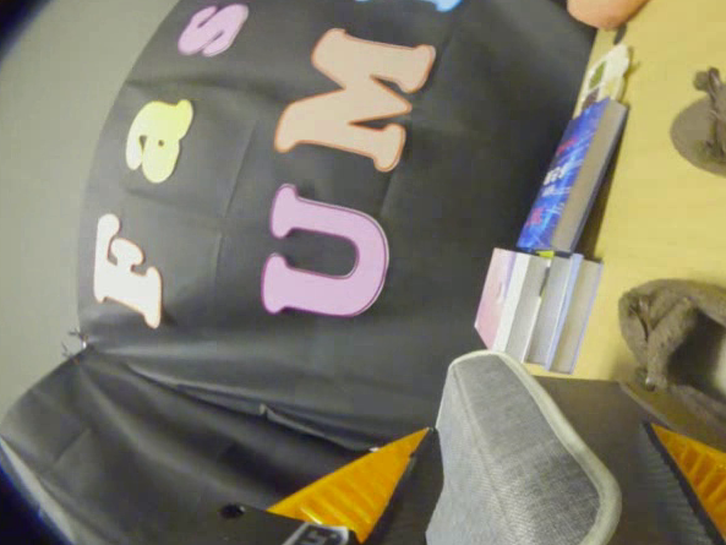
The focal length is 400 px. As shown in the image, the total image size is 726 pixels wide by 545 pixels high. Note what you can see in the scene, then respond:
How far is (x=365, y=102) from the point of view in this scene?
88.8cm

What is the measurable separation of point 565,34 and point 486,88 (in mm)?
279

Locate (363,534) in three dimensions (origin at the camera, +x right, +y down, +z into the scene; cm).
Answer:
(-0.8, 7.1, 7.9)

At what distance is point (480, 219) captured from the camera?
2.935 feet

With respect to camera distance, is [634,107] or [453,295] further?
[453,295]

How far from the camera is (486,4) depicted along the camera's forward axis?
2.600 feet

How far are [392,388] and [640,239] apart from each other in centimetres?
79.3

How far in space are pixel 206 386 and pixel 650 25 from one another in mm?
1396

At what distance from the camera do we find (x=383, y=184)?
91.6cm

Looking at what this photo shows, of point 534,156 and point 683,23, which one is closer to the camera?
point 683,23

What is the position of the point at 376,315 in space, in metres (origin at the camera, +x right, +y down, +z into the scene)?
(0.030, 0.117, 0.975)

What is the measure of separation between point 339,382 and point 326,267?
33.6cm

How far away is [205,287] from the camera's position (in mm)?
1035

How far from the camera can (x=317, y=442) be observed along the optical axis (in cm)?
96.7

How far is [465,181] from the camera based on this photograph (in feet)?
2.906

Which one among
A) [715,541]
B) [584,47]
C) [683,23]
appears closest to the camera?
[715,541]

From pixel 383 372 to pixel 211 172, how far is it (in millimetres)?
737

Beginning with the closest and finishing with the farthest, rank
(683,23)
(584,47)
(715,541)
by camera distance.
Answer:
(715,541)
(683,23)
(584,47)

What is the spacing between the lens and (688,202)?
270 millimetres

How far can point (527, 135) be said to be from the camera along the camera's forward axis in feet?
2.755

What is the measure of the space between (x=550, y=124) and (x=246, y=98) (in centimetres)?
77.4

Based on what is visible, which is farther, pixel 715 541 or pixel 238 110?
pixel 238 110

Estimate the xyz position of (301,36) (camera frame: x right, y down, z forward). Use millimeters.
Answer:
(-242, -677, 880)
